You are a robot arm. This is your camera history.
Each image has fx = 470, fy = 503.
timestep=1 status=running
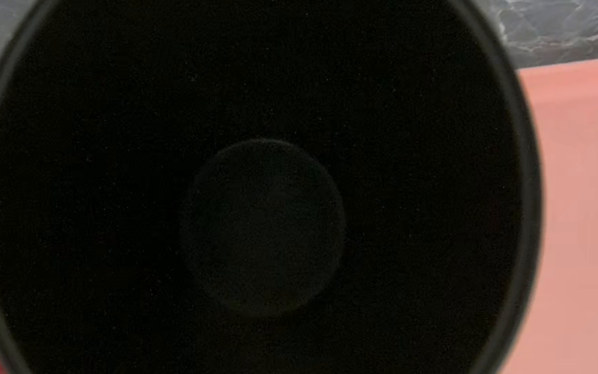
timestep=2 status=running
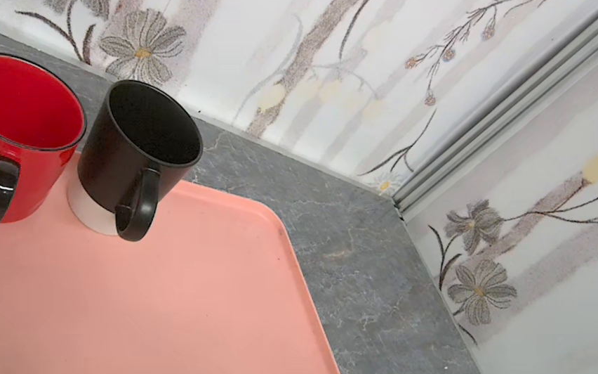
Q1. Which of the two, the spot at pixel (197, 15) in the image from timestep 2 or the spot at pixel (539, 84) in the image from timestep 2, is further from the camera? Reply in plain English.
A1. That's the spot at pixel (539, 84) in the image from timestep 2.

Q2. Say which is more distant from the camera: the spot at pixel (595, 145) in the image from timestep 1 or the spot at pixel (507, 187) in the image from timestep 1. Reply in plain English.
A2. the spot at pixel (595, 145) in the image from timestep 1

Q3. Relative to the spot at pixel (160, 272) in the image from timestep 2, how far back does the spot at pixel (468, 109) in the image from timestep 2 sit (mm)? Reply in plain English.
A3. Close to 488 mm.

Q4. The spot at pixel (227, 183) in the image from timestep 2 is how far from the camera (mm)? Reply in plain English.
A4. The depth is 575 mm.

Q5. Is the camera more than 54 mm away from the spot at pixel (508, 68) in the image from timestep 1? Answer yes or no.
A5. yes

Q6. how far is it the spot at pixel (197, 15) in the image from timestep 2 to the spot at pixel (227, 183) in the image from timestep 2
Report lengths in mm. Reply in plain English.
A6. roughly 201 mm

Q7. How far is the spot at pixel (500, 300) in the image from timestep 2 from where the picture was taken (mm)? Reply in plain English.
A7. About 828 mm.

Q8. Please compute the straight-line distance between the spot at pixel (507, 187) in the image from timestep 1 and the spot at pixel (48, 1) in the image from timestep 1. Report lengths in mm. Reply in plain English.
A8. 78 mm

